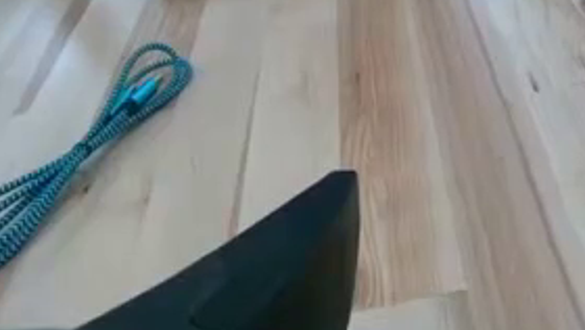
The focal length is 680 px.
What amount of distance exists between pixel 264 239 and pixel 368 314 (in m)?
0.168

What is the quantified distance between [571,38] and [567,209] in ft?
0.391

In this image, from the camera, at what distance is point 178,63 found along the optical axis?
0.402 meters

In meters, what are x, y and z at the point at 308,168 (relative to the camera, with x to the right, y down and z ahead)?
(0.008, 0.001, 0.309)

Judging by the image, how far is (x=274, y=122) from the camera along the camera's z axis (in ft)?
1.124

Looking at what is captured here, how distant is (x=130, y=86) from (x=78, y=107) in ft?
0.115

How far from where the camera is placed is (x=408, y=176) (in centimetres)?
28.6

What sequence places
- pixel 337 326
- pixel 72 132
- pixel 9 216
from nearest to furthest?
pixel 337 326 < pixel 9 216 < pixel 72 132

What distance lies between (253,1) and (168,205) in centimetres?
18.7

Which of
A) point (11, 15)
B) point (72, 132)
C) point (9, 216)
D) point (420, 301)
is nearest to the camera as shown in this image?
point (420, 301)

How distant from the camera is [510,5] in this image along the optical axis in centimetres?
36.4

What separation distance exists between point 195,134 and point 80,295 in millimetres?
95

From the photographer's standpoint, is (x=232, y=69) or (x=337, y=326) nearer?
(x=337, y=326)

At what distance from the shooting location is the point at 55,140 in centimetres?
38.8

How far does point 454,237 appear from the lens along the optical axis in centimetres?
25.5

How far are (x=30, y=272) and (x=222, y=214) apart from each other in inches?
3.22

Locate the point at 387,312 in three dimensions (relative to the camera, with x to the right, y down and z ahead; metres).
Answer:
(0.034, 0.051, 0.241)

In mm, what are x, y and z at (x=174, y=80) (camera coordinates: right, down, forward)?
(-63, -47, 389)

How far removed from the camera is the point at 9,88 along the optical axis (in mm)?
446

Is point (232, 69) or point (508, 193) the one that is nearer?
point (508, 193)

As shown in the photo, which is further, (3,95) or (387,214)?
(3,95)

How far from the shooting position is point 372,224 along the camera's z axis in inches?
10.73

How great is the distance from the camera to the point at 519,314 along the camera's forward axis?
22.2 centimetres
